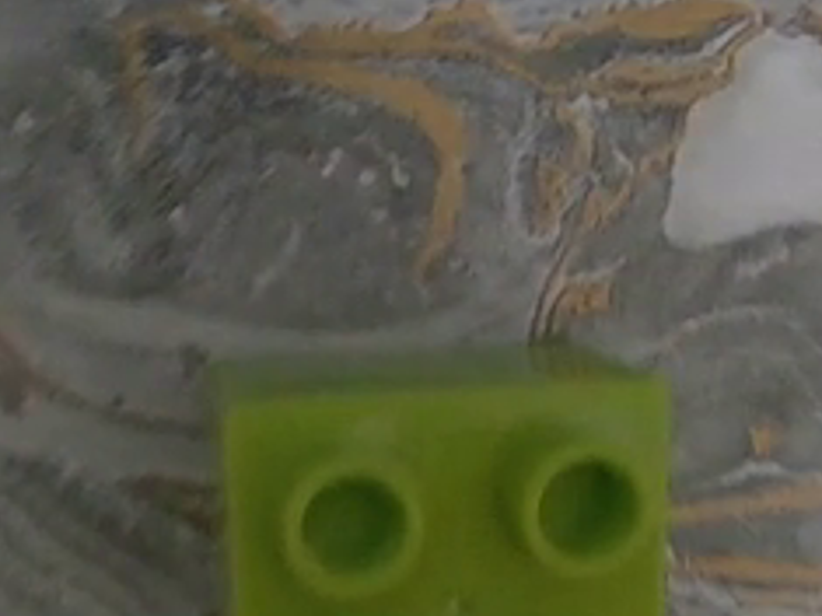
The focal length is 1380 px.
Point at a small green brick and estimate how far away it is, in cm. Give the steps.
Position in the image: (442, 516)
Endpoints: (229, 592), (663, 569)
Size in pixels = sqrt((663 - 229)^2 + (592 - 569)^2) = 435 px
True size: about 3.1 cm
Distance from the camera = focal length * true size / size in pixels = 1380 * 3.1 / 435 = 9.8 cm
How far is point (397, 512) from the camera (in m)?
0.09
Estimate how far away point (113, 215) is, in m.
0.11
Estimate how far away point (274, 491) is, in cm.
9.3
